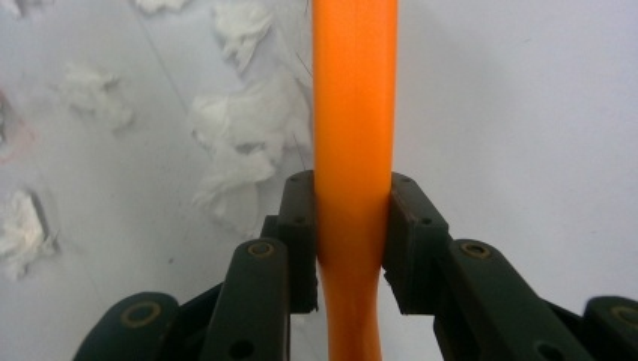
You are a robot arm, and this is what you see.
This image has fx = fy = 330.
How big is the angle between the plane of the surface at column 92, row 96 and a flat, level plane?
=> 3°
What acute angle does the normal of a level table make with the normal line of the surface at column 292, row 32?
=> 0°
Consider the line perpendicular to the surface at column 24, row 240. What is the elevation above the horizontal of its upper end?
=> 88°
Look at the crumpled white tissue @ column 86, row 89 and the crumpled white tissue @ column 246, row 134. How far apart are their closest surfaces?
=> 3.3cm
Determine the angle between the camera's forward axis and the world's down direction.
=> 4°
